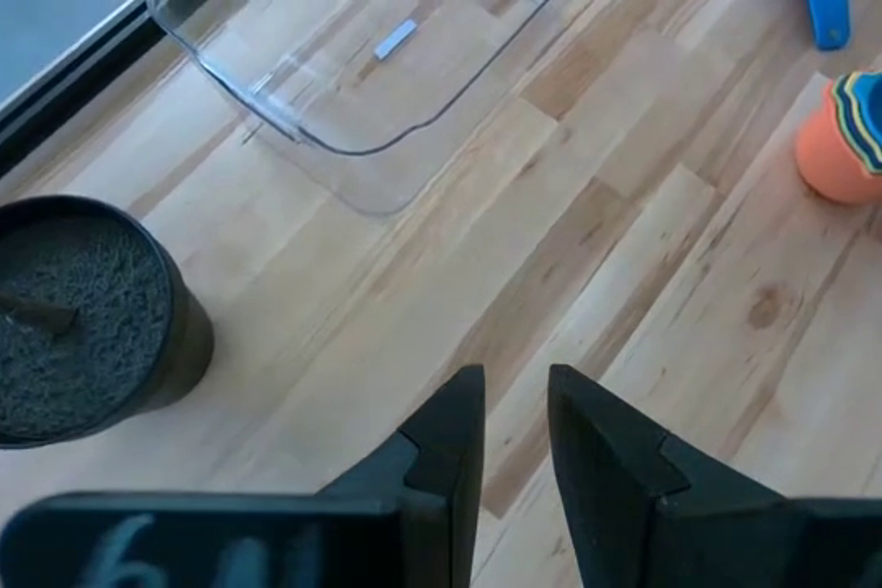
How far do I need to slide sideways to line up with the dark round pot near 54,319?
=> 211 mm to the left.
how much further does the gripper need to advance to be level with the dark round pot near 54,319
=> 135 mm.
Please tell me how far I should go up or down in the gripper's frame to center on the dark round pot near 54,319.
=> 39 mm down.
